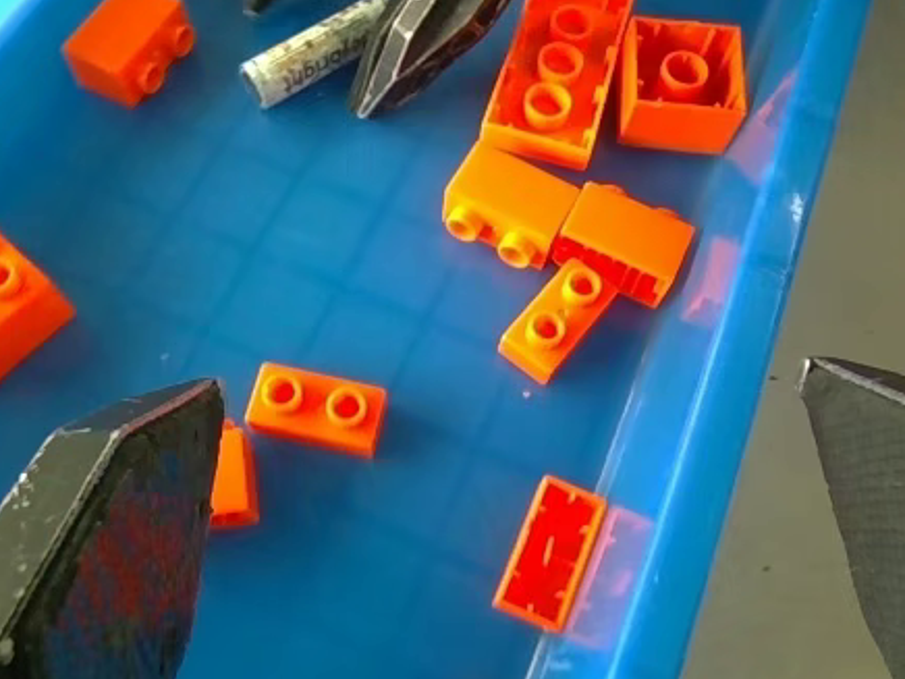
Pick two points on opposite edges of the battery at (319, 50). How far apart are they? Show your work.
True span ~ 4.2 cm
Edges: (252, 88), (379, 18)
Span in the image = sqrt((379 - 252)**2 + (88 - 18)**2) = 145 px
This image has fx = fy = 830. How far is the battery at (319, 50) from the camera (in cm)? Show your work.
Depth = focal length * true span / span in the image = 830 * 4.2 / 145 = 24.0 cm
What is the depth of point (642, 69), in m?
0.23
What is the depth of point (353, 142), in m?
0.23
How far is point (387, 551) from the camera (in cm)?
18.4
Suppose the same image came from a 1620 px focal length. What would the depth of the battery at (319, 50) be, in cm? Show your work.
Depth = focal length * true span / span in the image = 1620 * 4.2 / 145 = 46.9 cm
